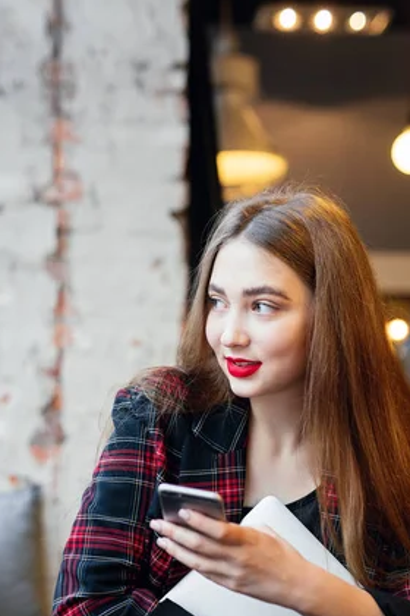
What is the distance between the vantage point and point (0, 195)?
11.2ft

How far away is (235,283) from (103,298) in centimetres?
186

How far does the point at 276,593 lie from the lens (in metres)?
1.31

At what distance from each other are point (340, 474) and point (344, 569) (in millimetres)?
137

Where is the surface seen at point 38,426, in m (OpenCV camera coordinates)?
(-0.48, 0.34, 3.37)

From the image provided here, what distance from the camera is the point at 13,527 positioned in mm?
3086

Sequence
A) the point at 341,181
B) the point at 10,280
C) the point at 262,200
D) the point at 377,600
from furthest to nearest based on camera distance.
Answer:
the point at 341,181 > the point at 10,280 > the point at 262,200 > the point at 377,600

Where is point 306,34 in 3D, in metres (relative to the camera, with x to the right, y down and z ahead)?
(0.52, -1.39, 5.96)

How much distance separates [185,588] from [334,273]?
18.5 inches

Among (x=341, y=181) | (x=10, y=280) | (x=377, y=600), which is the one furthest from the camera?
(x=341, y=181)

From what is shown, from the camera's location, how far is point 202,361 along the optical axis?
1.76 meters

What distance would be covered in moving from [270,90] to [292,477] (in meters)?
4.41

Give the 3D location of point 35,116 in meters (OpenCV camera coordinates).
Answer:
(-0.50, -0.56, 3.44)

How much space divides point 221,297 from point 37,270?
1846 mm

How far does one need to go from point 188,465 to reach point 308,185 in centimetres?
50

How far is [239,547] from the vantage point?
4.17ft

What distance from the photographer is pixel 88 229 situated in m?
3.42

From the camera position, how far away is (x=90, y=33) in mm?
3466

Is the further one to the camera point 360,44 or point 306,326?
point 360,44

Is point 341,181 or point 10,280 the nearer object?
point 10,280

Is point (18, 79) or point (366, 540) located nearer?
point (366, 540)

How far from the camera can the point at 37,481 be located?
3345mm

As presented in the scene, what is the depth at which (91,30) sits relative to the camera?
137 inches
